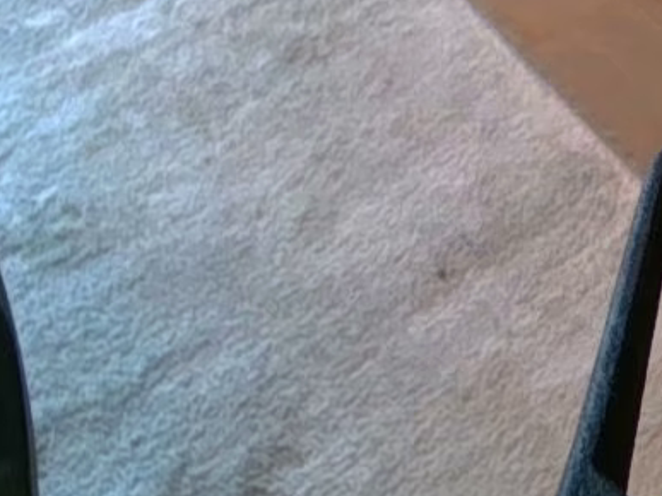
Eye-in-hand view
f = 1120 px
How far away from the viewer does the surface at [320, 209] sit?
951 millimetres
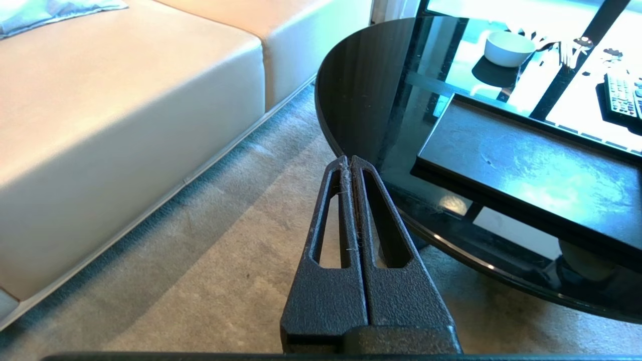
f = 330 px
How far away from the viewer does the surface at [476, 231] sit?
464 millimetres
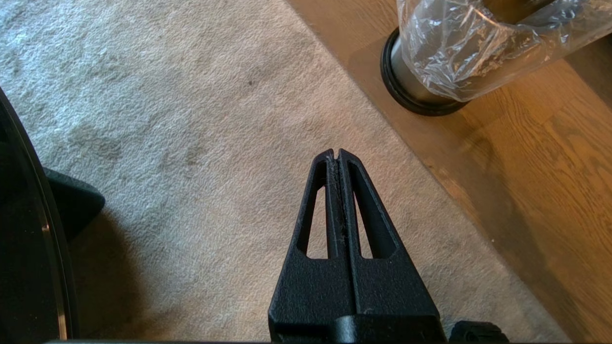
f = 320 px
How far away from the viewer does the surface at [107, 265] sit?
648 millimetres
